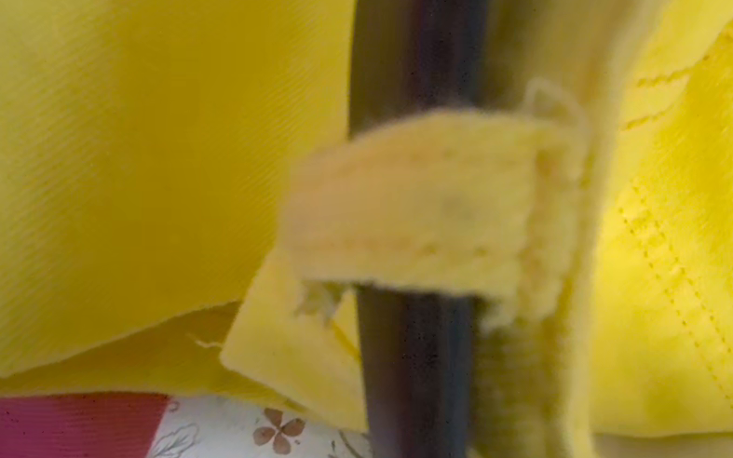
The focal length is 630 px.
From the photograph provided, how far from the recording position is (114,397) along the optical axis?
6.04 inches

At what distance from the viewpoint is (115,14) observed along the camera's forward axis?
0.121 meters

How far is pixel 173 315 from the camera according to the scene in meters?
0.137

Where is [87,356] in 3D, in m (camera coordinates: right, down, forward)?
(-0.057, 0.026, 0.134)

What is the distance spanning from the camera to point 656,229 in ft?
0.485

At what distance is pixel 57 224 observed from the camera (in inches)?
4.67

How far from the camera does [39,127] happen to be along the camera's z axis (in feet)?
0.383

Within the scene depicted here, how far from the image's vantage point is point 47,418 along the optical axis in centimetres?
14.6

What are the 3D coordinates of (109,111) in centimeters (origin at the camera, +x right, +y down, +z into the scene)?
(-4.6, -1.9, 12.2)

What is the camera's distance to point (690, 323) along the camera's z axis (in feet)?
0.492

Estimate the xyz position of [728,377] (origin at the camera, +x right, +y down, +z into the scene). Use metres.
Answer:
(0.095, 0.037, 0.152)

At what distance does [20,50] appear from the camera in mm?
115
